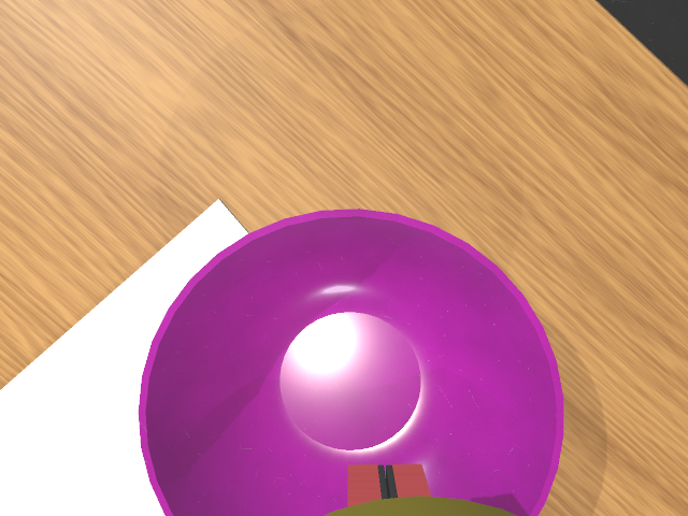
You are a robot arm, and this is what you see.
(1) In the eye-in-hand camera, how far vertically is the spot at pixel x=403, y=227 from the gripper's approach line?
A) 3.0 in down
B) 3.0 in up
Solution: B
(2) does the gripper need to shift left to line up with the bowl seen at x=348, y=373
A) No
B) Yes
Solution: B
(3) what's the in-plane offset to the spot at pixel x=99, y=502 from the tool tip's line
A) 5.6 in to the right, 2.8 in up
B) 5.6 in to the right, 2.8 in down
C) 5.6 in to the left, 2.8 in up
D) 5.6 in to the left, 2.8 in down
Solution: D
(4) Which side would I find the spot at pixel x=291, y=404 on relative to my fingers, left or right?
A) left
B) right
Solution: A
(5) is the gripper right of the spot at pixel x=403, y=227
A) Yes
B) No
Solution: B
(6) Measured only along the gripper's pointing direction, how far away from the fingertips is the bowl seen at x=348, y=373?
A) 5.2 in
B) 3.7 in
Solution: B
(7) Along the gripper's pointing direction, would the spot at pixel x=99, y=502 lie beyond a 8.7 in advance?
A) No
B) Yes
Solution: A
